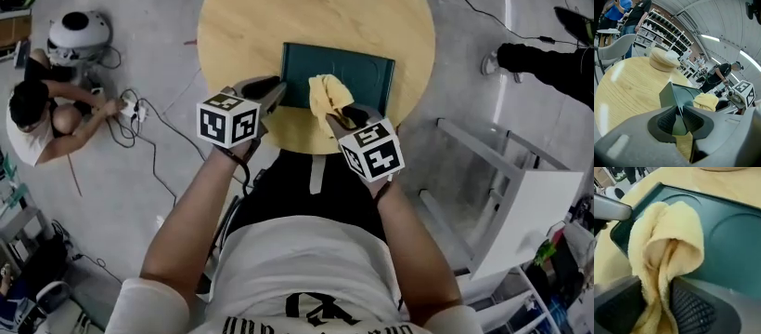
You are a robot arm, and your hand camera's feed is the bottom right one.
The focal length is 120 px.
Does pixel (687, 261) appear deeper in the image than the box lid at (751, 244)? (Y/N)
N

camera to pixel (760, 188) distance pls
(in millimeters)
225 mm

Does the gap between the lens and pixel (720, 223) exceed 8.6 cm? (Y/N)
Y

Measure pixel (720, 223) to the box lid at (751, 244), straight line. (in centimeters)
4.4 cm

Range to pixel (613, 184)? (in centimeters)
194.1 cm

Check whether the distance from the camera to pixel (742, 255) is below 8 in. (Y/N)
Y

